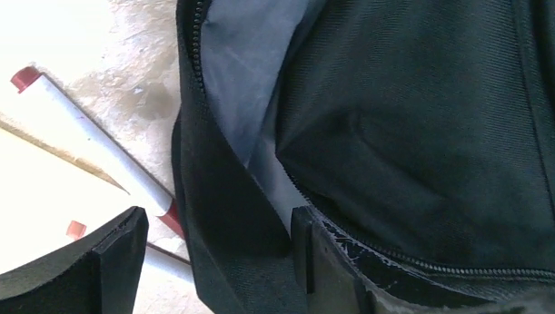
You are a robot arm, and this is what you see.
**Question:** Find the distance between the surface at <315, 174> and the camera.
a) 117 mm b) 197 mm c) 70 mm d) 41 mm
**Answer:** b)

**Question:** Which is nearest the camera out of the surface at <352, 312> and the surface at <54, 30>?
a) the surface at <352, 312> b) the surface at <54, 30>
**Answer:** a)

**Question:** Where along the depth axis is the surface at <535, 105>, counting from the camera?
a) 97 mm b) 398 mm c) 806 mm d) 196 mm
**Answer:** d)

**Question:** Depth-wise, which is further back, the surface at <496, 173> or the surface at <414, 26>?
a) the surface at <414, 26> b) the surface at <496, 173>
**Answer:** b)

